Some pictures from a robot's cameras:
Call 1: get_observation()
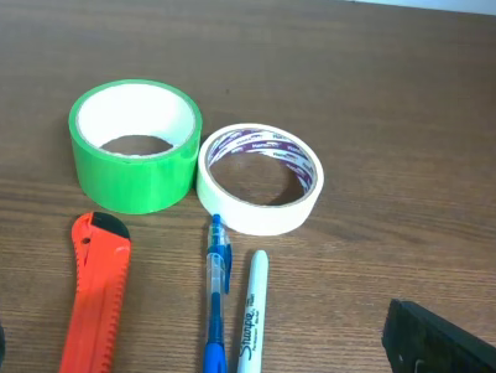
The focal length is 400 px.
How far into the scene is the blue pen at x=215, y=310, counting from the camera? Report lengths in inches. 9.2 inches
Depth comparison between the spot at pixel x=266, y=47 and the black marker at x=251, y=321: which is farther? the spot at pixel x=266, y=47
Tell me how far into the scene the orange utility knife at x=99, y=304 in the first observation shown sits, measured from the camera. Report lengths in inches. 8.4 inches
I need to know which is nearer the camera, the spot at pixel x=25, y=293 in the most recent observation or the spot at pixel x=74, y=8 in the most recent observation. the spot at pixel x=25, y=293 in the most recent observation
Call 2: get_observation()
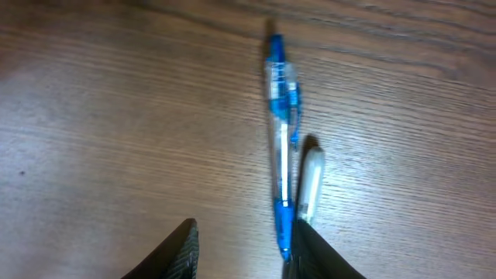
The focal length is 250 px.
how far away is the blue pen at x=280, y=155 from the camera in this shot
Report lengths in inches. 5.5 inches
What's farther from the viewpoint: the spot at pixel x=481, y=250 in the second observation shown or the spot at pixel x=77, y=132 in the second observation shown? the spot at pixel x=481, y=250 in the second observation shown
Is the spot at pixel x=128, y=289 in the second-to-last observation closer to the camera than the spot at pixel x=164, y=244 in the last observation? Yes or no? no
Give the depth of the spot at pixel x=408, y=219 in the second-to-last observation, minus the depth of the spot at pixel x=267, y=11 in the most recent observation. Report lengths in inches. 8.2 inches
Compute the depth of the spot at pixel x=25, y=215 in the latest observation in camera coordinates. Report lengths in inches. 6.6 inches
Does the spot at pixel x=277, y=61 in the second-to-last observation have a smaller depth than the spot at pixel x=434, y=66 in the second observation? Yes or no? no
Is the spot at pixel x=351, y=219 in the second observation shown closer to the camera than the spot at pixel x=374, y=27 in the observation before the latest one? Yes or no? yes
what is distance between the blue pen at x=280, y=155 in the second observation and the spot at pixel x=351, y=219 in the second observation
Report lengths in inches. 2.8 inches
